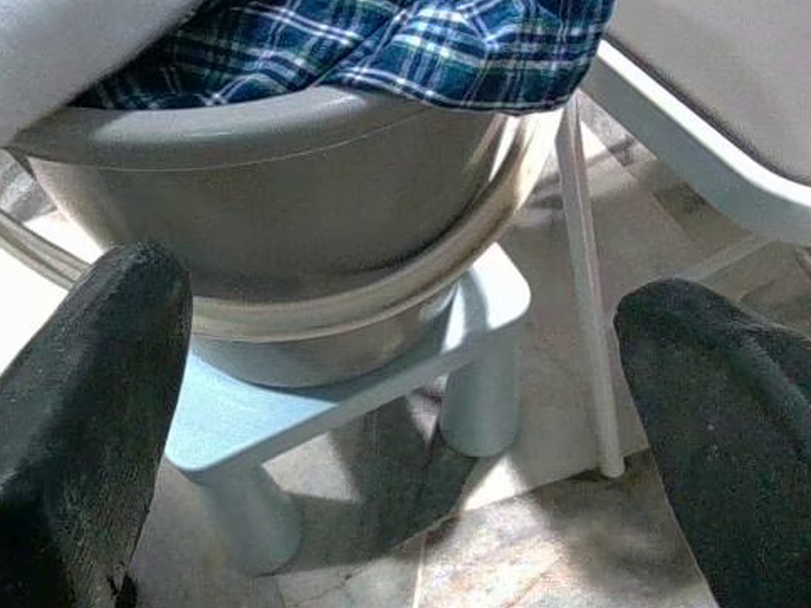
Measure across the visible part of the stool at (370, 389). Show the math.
Actual span ~ 27.2 cm
Opposite edges: (195, 482), (526, 308)
Apparent span = sqrt((526 - 195)**2 + (482 - 308)**2) = 374 px
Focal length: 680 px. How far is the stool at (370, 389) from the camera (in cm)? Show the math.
Distance from the camera = focal length * actual span / apparent span = 680 * 27.2 / 374 = 49.5 cm
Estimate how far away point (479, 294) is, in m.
0.52
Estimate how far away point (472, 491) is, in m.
0.73
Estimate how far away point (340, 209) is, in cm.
25.3
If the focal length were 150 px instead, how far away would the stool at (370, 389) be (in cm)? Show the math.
Distance from the camera = focal length * actual span / apparent span = 150 * 27.2 / 374 = 10.9 cm
